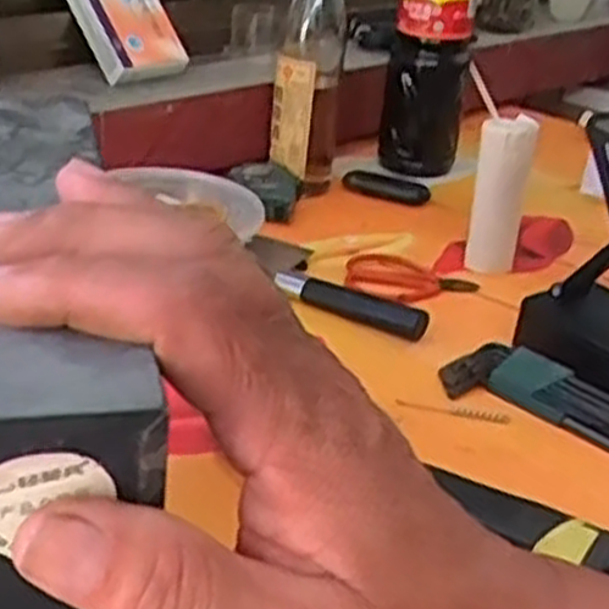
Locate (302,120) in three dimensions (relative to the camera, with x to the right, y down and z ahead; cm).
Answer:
(-0.2, -16.9, 89.8)

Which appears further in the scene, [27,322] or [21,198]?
[21,198]

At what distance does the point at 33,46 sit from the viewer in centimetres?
89.2

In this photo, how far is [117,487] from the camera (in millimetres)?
192

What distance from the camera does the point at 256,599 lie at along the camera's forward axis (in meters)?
0.19

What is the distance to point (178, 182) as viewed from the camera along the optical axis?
71.4cm

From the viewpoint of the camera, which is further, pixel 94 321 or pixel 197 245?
pixel 197 245

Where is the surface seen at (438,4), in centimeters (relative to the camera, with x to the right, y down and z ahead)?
(12.6, -28.1, 92.7)

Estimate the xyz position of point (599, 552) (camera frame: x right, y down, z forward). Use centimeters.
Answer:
(14.6, 12.3, 48.8)

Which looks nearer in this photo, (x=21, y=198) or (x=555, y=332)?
(x=21, y=198)

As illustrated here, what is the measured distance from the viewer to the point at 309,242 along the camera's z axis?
85.4 cm

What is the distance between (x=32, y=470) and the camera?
0.18m

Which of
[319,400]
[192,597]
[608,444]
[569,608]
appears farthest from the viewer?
[608,444]

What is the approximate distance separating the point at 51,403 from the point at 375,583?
75 mm

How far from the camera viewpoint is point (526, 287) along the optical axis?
2.571 feet

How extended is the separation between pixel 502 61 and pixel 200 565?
1136 millimetres

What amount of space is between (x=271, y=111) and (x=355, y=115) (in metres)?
0.15

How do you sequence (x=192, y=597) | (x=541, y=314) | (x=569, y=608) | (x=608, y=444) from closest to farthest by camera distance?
(x=192, y=597) < (x=569, y=608) < (x=608, y=444) < (x=541, y=314)

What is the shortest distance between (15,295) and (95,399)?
0.03 m

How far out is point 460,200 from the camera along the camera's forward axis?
0.94 meters

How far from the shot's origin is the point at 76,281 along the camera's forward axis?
0.20 metres

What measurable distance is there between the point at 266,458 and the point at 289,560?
0.072 ft

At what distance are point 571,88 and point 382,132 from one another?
1.704 ft
